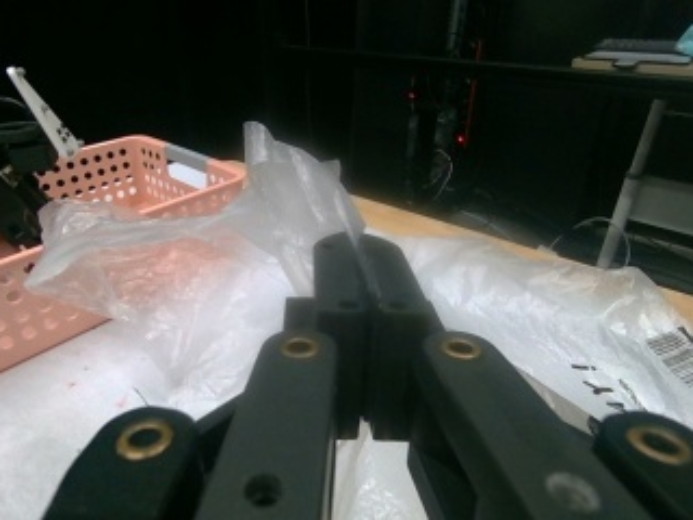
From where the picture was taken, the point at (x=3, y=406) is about 0.28 meters away.
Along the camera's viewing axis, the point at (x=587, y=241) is 1.67 meters out.
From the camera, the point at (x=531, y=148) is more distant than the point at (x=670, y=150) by 0.37 meters.
